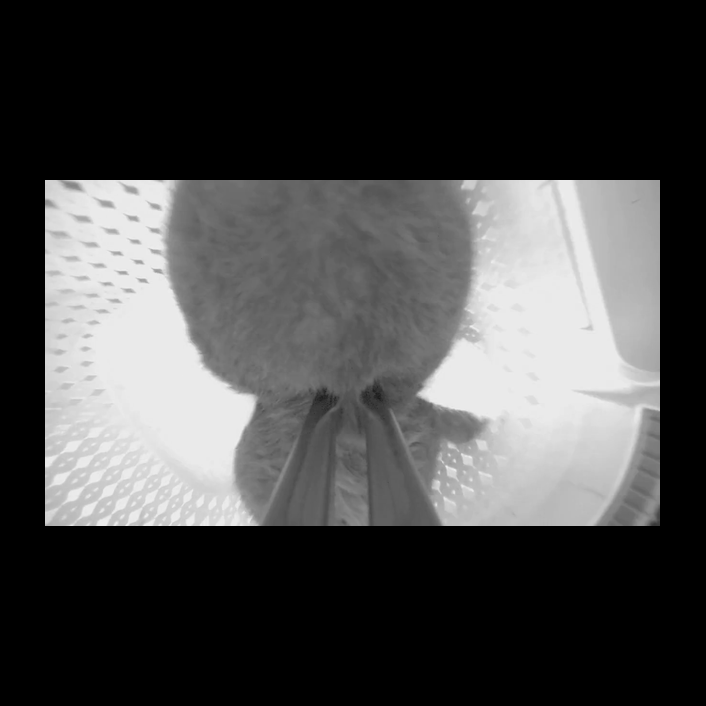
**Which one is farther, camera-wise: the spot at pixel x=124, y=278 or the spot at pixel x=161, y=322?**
The spot at pixel x=161, y=322.

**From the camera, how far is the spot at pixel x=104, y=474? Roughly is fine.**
147 mm.

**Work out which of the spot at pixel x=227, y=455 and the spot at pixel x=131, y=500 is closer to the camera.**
The spot at pixel x=131, y=500.

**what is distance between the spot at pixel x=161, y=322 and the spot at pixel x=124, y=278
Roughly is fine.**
45 mm.

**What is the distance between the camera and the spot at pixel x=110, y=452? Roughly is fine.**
156 mm.

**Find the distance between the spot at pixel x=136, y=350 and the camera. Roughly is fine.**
193 mm.

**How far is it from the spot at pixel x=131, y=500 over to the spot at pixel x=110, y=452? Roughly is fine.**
36 mm.

